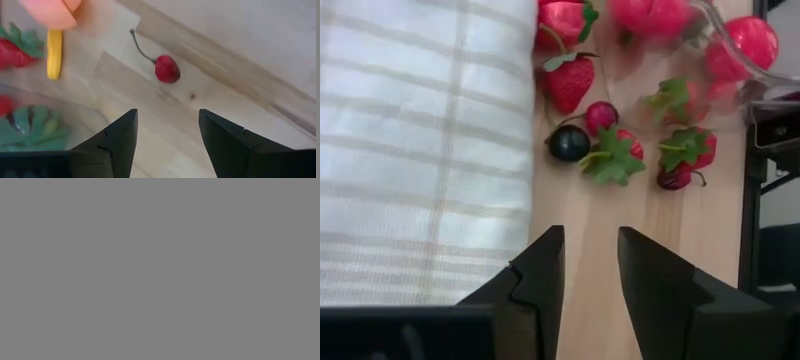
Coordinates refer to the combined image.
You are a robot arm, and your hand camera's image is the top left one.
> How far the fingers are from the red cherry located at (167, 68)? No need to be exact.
Approximately 4 cm.
